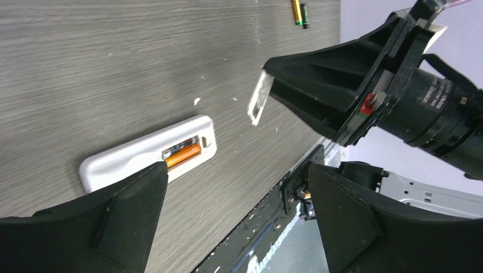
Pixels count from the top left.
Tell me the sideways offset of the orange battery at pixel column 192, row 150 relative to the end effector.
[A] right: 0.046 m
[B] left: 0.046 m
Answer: B
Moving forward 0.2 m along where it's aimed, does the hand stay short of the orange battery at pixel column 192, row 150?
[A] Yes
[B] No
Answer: B
